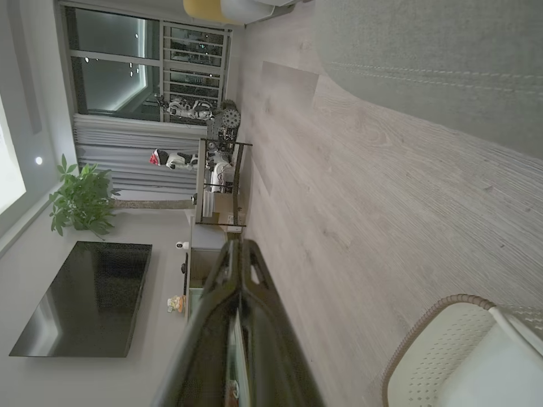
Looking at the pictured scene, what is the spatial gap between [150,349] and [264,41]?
237.1 centimetres

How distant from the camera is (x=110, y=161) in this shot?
3.506 meters

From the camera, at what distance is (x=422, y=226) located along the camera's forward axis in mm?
650

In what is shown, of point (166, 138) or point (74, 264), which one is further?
point (166, 138)

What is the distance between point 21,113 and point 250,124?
2.802 m

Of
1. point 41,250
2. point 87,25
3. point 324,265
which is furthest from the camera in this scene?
point 87,25

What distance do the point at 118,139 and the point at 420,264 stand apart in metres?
3.766

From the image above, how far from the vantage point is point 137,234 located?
110.71 inches

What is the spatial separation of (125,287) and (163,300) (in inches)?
12.66

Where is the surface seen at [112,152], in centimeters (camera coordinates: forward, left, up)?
(348.9, 206.9, 66.9)

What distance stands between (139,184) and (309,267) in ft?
10.242

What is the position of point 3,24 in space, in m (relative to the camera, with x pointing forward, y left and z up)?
(2.610, 2.853, 1.930)

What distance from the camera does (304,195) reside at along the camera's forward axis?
51.15 inches

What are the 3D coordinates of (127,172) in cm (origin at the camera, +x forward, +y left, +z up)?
(357.0, 190.6, 41.5)

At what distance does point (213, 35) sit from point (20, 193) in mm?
2958

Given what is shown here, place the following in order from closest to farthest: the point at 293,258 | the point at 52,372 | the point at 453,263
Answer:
the point at 453,263 < the point at 293,258 < the point at 52,372

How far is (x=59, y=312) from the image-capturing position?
6.116 ft

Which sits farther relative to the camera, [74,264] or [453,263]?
[74,264]

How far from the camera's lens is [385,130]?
782 mm

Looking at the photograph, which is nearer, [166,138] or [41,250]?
[41,250]

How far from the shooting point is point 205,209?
257.1cm

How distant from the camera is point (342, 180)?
983mm

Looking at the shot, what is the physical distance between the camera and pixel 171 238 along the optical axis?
284.5 cm
